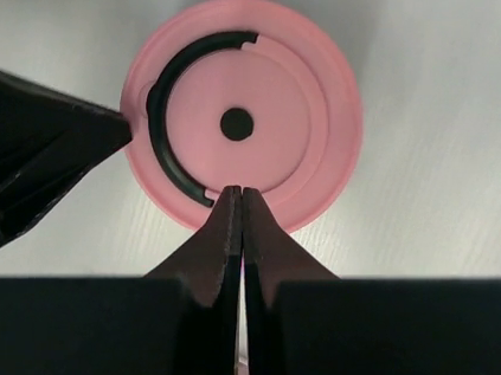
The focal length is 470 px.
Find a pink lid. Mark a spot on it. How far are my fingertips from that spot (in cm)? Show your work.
Where the fingertips would meet: pixel (242, 198), depth ~ 14.9 cm
Pink lid: pixel (246, 90), depth ~ 22.6 cm
Ahead = object depth - fingertip depth = 22.6 - 14.9 = 7.7 cm
Right of the fingertips ~ 0.1 cm
Down from the fingertips ~ -4.2 cm
Straight-line distance = sqrt(ahead**2 + right**2 + down**2) = sqrt(7.7**2 + 0.1**2 + (-4.2)**2) = 8.8 cm
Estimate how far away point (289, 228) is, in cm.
23.4
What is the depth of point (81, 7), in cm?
31.0
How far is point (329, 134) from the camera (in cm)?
22.3
